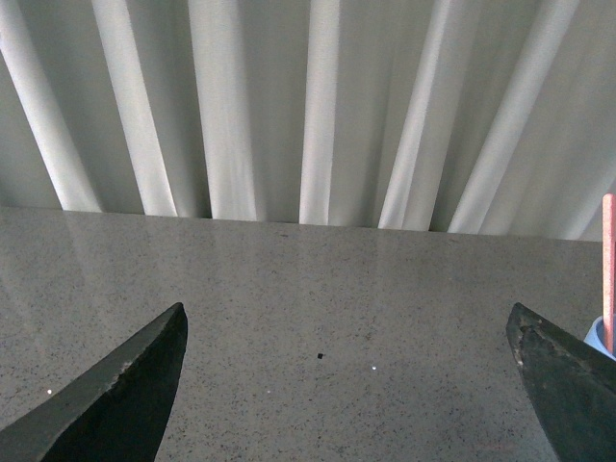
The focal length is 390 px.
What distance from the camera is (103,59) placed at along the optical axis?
552 millimetres

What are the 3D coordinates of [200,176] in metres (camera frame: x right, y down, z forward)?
(-0.186, -0.105, 0.669)

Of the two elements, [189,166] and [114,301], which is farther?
[189,166]

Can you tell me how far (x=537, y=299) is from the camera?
514 millimetres

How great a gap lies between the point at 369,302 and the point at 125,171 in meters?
0.476

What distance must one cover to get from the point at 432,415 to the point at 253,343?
0.663ft

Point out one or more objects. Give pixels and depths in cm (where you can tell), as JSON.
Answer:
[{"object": "blue cup", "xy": [599, 337], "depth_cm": 33.9}, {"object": "chopstick", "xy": [608, 261]}]

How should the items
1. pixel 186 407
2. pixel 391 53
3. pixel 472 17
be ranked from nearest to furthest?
pixel 186 407
pixel 472 17
pixel 391 53

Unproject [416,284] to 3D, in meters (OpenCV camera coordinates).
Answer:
(0.151, 0.067, 0.535)

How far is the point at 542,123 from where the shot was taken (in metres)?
0.537

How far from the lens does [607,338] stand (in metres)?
0.315

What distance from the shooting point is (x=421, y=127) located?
0.543 m

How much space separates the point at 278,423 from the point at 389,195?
401 mm

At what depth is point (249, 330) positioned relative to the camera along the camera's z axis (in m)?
0.455

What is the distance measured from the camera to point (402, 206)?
2.088 ft

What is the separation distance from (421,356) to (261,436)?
0.632 feet

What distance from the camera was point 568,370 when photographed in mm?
78
